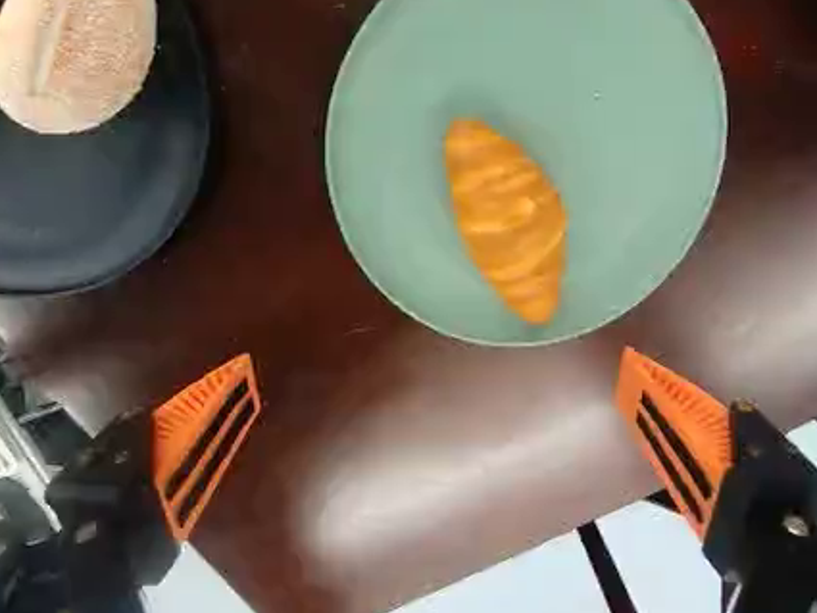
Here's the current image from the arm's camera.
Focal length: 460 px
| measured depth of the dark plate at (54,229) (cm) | 29.7 |
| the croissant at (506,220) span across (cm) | 6.5 |
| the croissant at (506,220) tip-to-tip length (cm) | 13.7 |
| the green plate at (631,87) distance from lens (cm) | 29.1 |
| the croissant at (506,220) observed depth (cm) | 27.7 |
